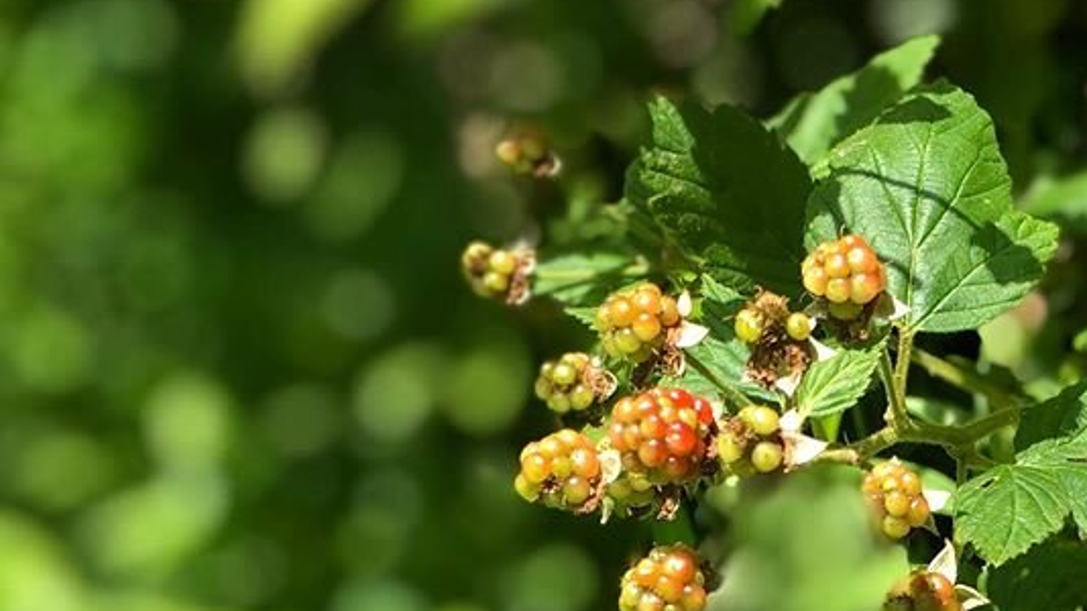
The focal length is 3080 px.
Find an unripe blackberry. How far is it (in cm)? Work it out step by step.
Position in the image: (664, 434)
Edge pixels: (611, 416), (713, 451)
Apparent size = sqrt((713 - 611)**2 + (451 - 416)**2) = 108 px
Actual size ~ 1.3 cm
Distance = focal length * actual size / apparent size = 3080 * 1.3 / 108 = 37.1 cm
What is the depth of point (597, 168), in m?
0.50
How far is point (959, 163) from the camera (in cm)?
39.6
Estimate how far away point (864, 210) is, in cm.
39.5
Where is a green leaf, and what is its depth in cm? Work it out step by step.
Position in the image: (935, 210)
Edge pixels: (872, 125), (1006, 308)
Apparent size = sqrt((1006 - 872)**2 + (308 - 125)**2) = 227 px
Actual size ~ 2.9 cm
Distance = focal length * actual size / apparent size = 3080 * 2.9 / 227 = 39.3 cm
